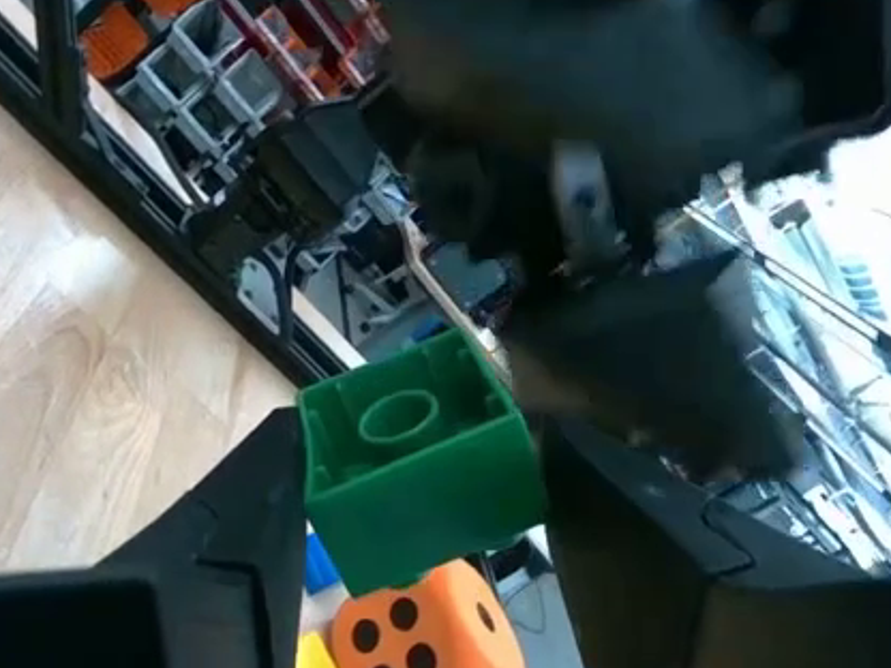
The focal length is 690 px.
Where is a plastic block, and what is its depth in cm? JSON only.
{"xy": [420, 454], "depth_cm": 9.4}
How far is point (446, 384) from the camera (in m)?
0.110
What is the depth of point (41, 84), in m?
0.455
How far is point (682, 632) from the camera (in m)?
0.068
